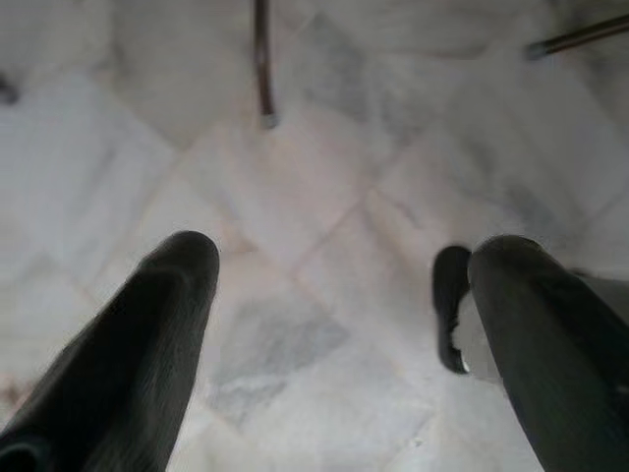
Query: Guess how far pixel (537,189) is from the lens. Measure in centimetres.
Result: 60.8
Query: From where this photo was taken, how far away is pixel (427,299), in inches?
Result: 23.9
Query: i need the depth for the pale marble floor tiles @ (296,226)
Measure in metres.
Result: 0.618
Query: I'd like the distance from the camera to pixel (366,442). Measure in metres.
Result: 0.604
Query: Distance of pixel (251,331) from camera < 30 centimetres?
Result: No
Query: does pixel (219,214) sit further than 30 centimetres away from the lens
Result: Yes
